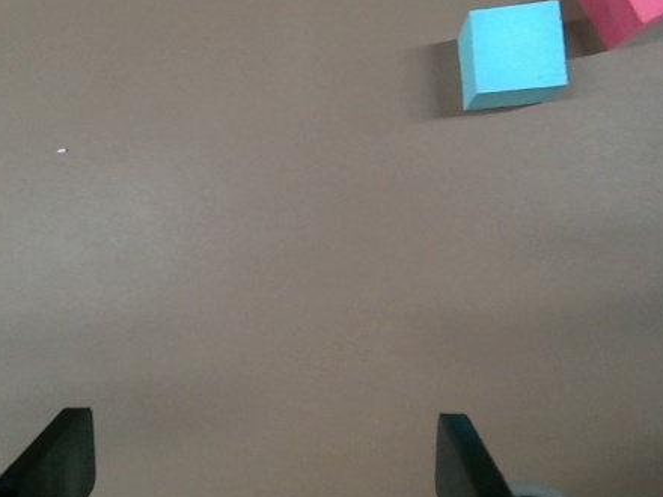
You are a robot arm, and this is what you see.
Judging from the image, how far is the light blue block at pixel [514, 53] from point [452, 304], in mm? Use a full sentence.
In the real scene, the light blue block at pixel [514, 53] and point [452, 304] are separated by 194mm, point to point.
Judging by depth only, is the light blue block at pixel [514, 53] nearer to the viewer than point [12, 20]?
yes
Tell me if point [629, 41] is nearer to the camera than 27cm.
no
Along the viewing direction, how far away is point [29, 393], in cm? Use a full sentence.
The camera is separated from point [29, 393] by 50cm.
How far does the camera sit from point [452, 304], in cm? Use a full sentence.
Measured from the camera, point [452, 304] is 47cm away.
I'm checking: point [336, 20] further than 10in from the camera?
yes
